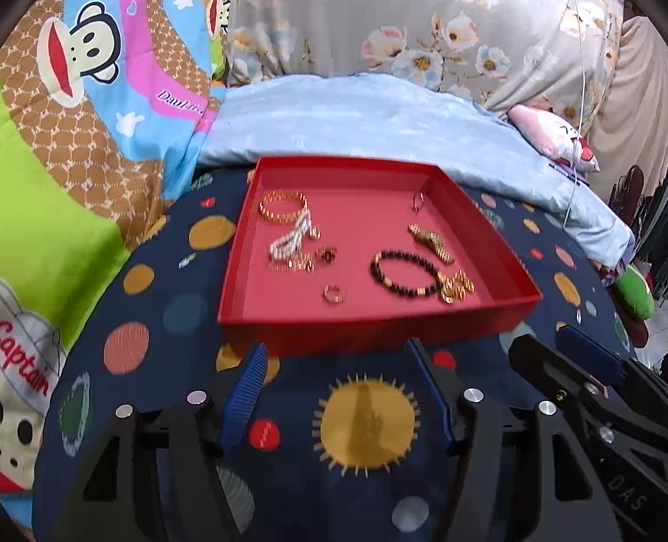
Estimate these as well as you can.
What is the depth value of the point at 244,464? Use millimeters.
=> Its depth is about 125 mm.
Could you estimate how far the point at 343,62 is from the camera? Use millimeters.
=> The point at 343,62 sits about 862 mm away.
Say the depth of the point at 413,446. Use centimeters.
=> It's 14.1 cm away.
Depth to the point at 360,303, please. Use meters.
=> Depth: 0.221 m.
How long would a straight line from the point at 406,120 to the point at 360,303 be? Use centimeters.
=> My estimate is 55.1 cm.
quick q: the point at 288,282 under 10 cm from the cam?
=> no
